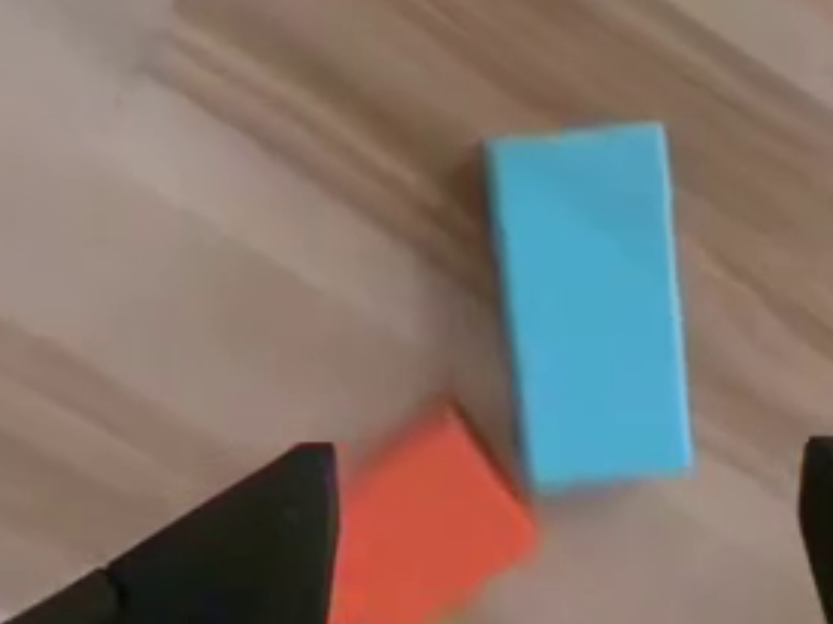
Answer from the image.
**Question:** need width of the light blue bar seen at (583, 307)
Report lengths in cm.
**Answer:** About 3.0 cm across.

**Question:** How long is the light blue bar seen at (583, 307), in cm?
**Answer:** That's around 6.1 cm.

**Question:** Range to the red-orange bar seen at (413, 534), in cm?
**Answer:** About 17.6 cm from the camera.

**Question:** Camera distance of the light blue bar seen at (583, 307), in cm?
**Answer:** Roughly 17.0 cm from the viewpoint.

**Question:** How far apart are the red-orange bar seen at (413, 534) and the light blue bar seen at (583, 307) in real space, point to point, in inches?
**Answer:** I'd say 2.0 in.

